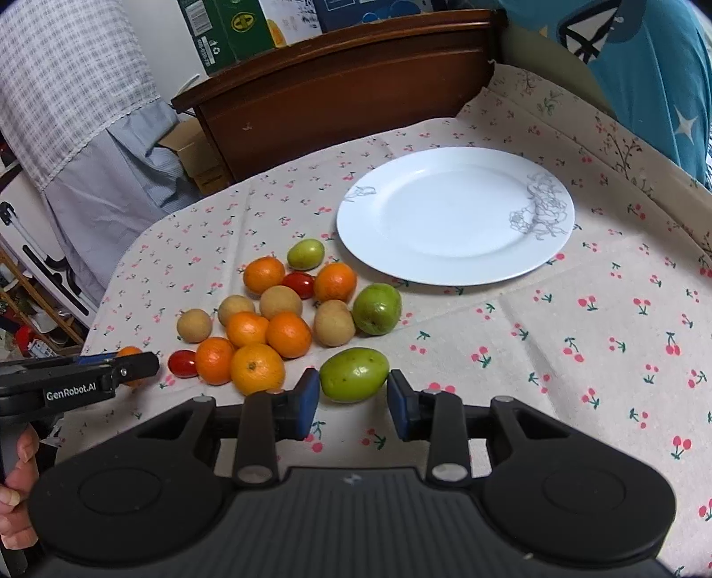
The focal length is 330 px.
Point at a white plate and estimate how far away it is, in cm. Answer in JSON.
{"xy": [454, 214], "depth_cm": 26.6}
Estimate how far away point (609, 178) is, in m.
0.213
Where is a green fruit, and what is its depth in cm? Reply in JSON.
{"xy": [353, 374], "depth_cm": 14.6}
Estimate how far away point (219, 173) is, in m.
0.624
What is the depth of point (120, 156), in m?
0.500
